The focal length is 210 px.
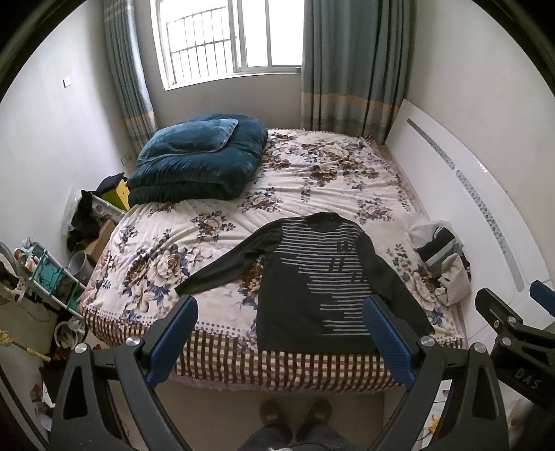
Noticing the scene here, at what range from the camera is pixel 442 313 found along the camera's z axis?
0.632 m

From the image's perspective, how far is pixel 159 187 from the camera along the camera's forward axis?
1.038 m

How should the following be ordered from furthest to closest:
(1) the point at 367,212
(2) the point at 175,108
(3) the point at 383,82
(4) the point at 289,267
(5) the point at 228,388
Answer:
1. (2) the point at 175,108
2. (3) the point at 383,82
3. (1) the point at 367,212
4. (4) the point at 289,267
5. (5) the point at 228,388

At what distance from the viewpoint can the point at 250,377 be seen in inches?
21.46

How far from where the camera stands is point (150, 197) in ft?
3.473

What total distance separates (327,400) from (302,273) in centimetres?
68.9

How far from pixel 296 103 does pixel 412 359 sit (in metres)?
1.935

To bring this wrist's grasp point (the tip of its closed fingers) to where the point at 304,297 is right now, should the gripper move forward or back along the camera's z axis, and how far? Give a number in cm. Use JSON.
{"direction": "forward", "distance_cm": 59.5}

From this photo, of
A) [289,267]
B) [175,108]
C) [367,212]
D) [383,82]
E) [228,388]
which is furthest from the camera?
[175,108]

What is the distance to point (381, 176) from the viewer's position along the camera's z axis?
1.178m

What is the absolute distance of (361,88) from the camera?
133.9 cm

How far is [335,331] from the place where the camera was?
2.094ft

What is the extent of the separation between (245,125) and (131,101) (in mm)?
1286

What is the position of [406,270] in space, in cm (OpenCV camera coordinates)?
(53.9, 15.6, 78.3)

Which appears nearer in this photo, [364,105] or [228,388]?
[228,388]

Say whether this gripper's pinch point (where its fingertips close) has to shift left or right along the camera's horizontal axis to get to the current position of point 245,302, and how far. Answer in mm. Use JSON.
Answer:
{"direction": "left", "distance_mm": 121}

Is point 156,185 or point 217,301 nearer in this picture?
point 217,301

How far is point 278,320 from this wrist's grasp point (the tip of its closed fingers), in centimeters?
59.0

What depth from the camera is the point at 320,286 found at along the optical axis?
0.755 m

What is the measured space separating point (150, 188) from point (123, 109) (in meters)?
1.290

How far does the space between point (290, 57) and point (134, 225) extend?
5.819 feet

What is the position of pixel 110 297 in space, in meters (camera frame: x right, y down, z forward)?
(-0.753, 0.283, 0.689)

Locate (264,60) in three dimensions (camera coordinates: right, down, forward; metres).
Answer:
(-0.132, -1.528, 1.399)

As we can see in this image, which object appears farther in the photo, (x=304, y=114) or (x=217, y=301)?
(x=304, y=114)

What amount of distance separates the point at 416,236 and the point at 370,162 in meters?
0.664

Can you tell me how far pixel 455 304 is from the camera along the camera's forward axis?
2.116ft

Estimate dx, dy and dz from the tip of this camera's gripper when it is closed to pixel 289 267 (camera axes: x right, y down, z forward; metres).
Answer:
(0.036, 0.096, 0.680)
